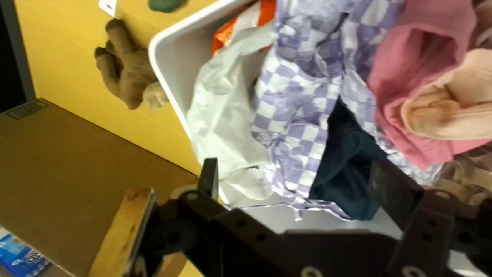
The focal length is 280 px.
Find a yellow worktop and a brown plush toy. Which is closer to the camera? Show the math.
Yellow worktop: pixel (58, 42), depth ≈ 57.0 cm
Brown plush toy: pixel (132, 74), depth ≈ 43.5 cm
Comparison: 43.5 < 57.0
Closer: brown plush toy
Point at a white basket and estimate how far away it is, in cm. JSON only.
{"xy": [178, 57], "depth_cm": 29.4}
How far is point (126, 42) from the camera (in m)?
0.439
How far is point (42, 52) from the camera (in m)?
0.609
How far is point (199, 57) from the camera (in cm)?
32.0
